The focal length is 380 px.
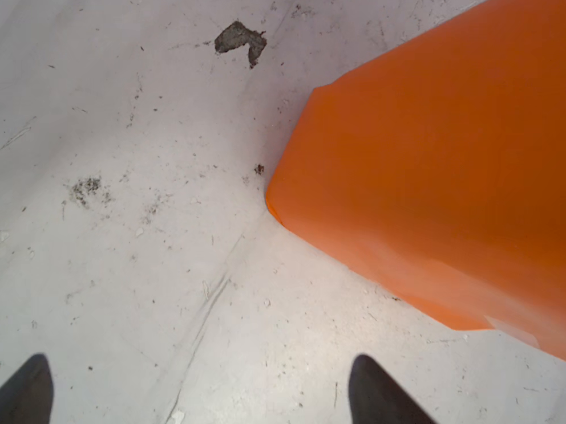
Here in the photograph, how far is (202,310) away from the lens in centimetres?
22.1

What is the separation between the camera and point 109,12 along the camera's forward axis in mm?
191

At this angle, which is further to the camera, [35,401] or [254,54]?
[254,54]

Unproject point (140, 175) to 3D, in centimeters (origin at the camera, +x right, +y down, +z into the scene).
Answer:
(-8.0, -1.9, 20.3)

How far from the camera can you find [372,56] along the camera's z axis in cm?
26.0

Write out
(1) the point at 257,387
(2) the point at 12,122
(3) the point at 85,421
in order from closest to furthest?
1. (2) the point at 12,122
2. (3) the point at 85,421
3. (1) the point at 257,387

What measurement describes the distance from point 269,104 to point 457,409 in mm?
218

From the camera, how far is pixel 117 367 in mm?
203

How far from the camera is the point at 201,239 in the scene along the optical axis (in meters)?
0.218

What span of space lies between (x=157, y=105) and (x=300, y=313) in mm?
142

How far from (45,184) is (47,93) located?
0.046 m

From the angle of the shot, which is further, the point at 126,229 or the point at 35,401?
the point at 126,229

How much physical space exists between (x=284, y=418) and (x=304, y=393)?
1.7 cm

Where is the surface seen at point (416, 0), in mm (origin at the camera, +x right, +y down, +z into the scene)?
(88, -136, 272)

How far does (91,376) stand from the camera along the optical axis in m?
0.198

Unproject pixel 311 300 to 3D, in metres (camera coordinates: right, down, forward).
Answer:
(0.014, 0.048, 0.247)

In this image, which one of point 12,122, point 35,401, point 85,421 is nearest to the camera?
point 35,401

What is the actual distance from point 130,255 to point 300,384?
0.123 m

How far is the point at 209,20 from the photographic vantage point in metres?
0.215

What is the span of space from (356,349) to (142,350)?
0.424 feet

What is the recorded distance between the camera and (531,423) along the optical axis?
0.314 meters

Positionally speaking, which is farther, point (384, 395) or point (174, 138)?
point (174, 138)

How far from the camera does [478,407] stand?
0.298 m
